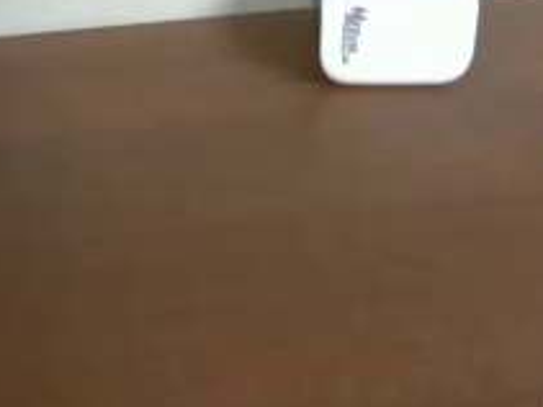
Does the surface at 464,197 fall at a range of less than 300 millimeters from the camera? Format: JSON -> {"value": false}
What's the depth of the surface at 320,364 in this frame in millimeters? Format: JSON -> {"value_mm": 344}
What's the camera depth reading for the surface at 91,400 in millimeters? Format: JSON -> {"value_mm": 318}
What is the Euclidean distance between the surface at 271,382 and the surface at 536,75 in millimeters? Format: JSON -> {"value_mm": 316}
How far away from the viewer does the surface at 536,75 sit in millimeters? Format: JSON -> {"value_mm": 561}
